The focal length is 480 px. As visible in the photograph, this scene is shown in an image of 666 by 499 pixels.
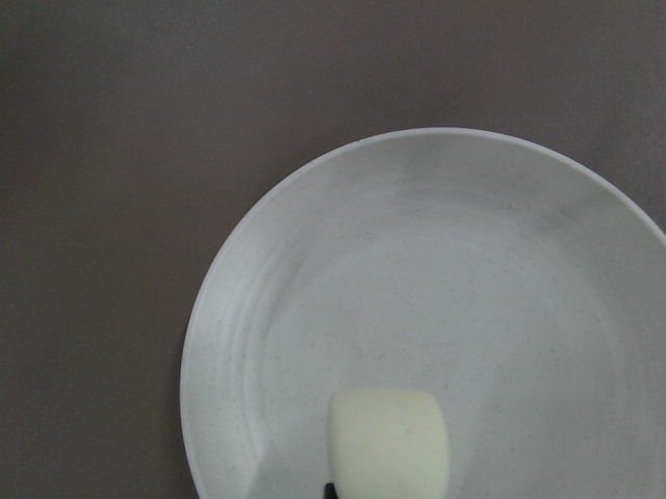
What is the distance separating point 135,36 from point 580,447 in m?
0.302

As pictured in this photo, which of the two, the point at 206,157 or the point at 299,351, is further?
the point at 206,157

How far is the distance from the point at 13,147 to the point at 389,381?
0.244 meters

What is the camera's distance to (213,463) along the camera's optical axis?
0.191 meters

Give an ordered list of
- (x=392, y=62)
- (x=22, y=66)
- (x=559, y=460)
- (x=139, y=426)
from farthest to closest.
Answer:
(x=22, y=66) → (x=392, y=62) → (x=139, y=426) → (x=559, y=460)

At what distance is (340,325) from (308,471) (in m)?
0.061

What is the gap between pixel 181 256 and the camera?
0.779 feet

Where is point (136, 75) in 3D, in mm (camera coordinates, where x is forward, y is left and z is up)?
(269, 110, 97)

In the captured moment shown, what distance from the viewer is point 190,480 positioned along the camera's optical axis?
0.692 feet

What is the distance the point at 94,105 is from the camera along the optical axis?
0.882 feet

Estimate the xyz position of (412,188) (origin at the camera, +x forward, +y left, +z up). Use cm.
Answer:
(21.3, -3.5, 2.6)

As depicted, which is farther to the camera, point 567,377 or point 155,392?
point 155,392

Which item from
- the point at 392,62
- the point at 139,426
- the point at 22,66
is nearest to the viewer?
the point at 139,426

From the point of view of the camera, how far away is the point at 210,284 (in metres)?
0.202

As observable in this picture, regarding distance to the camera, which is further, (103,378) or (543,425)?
(103,378)

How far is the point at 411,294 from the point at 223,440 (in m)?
0.099

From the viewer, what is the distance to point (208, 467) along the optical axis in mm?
190

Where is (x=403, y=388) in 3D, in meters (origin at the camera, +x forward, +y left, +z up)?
(0.201, -0.029, -0.059)

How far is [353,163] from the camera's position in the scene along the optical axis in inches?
8.12

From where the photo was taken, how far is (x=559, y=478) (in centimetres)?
18.4

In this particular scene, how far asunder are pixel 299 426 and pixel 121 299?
10.9 cm

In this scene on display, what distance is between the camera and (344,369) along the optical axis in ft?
0.677
